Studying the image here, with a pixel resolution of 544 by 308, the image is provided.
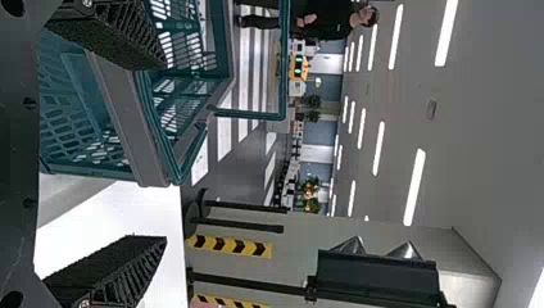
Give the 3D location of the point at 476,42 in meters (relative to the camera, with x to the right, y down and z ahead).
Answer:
(2.130, -1.146, 2.870)

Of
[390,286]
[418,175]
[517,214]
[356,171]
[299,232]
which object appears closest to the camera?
[390,286]

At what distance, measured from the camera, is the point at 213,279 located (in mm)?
1729

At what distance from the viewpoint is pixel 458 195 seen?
9.702 feet

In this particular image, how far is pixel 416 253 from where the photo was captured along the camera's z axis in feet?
6.028

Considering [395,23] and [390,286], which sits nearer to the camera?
[390,286]

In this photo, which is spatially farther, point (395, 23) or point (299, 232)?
point (395, 23)

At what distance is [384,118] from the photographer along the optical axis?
6.193 meters

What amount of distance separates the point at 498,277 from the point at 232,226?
2246mm

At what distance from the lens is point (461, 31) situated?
319.6 cm

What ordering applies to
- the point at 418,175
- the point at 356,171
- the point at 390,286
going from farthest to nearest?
the point at 356,171 > the point at 418,175 > the point at 390,286

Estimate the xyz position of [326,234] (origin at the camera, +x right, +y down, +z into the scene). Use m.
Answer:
(0.552, 0.828, 2.823)

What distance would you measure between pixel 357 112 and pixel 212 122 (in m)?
7.226

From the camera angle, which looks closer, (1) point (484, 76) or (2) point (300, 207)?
(1) point (484, 76)

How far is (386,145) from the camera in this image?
579.7 cm

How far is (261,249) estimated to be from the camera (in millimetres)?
2509

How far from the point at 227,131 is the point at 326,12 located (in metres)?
1.931

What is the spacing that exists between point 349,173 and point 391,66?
4.461 metres

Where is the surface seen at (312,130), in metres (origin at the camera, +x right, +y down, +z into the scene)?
(1.897, -1.063, 13.155)

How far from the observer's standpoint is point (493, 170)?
96.67 inches

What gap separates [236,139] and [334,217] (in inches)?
69.28

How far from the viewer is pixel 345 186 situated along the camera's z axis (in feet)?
33.254

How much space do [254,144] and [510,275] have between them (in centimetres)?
409.6
